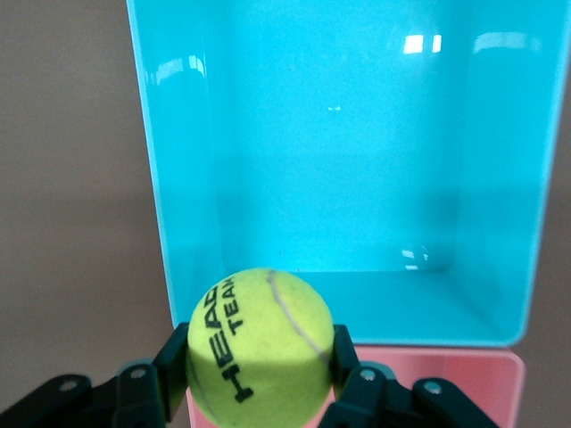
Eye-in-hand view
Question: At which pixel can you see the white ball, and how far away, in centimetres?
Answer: White ball not visible

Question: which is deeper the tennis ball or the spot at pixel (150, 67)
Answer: The spot at pixel (150, 67)

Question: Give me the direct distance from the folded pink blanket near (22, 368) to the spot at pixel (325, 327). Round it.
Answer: Not in frame

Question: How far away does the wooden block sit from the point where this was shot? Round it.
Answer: Can't see any wooden block

